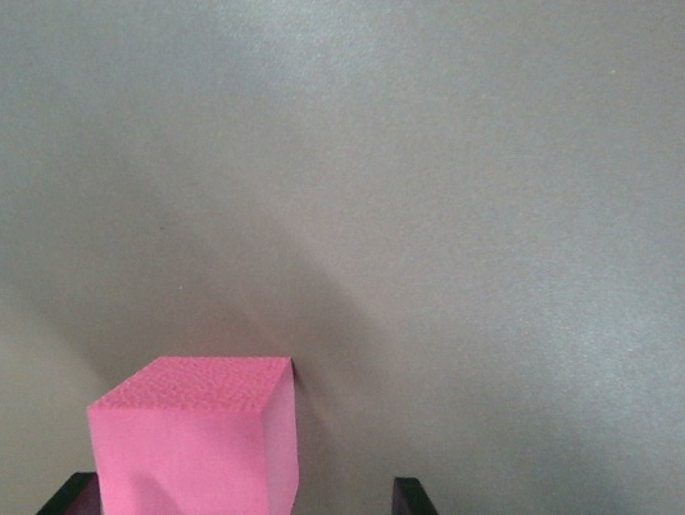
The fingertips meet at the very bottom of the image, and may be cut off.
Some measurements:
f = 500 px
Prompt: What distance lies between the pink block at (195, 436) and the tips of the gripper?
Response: 2.9 centimeters.

